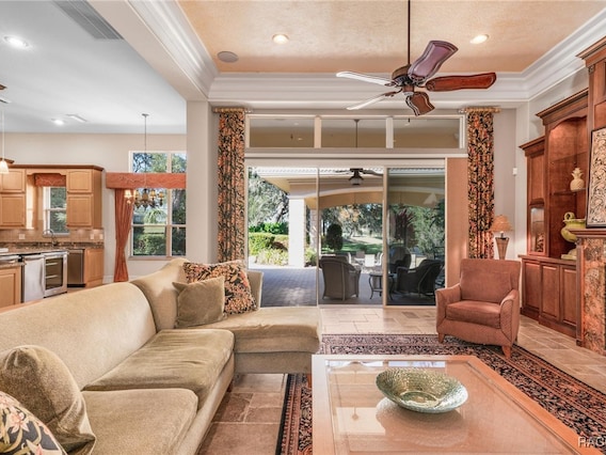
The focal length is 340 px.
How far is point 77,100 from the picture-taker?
6.11 metres

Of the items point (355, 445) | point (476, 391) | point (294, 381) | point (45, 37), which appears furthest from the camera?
point (45, 37)

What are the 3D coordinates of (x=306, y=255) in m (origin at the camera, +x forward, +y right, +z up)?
(5.92, 0.07, -0.49)

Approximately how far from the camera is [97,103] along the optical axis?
6170 millimetres

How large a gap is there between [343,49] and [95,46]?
9.77ft

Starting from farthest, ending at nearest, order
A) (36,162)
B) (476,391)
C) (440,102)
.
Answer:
(36,162)
(440,102)
(476,391)

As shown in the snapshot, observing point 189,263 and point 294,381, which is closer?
point 294,381

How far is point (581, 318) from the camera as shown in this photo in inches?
139

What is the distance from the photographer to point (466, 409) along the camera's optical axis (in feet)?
5.42

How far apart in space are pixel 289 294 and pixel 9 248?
254 inches

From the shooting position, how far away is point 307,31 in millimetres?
3862

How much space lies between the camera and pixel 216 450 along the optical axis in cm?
202

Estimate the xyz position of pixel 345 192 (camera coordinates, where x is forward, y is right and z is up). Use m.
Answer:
(5.69, 0.71, 0.58)

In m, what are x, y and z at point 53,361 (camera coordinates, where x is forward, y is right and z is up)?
(1.23, -0.86, -0.47)

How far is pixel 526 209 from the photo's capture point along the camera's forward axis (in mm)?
5027

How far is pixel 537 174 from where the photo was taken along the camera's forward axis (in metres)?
4.78

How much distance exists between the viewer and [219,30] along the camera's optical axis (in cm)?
390

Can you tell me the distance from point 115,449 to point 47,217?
8.35m

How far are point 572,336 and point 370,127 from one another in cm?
392

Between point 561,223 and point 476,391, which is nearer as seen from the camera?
point 476,391

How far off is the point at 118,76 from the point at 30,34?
3.76 ft

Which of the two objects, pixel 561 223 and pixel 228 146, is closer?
pixel 561 223

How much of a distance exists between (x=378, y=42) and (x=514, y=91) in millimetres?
2395
